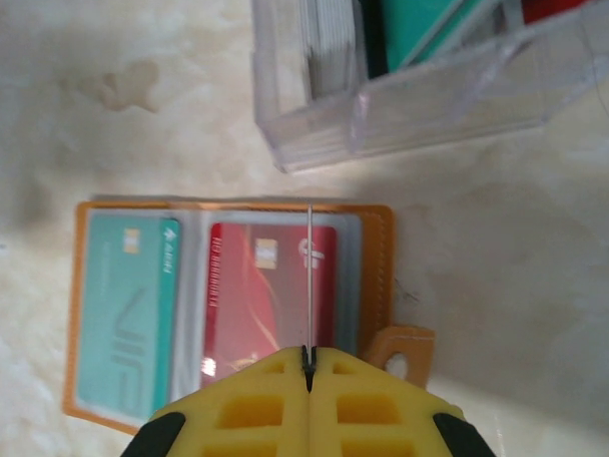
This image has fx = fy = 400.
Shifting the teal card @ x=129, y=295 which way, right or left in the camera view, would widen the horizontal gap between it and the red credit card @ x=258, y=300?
Left
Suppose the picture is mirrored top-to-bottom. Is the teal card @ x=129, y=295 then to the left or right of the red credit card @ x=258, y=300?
Left
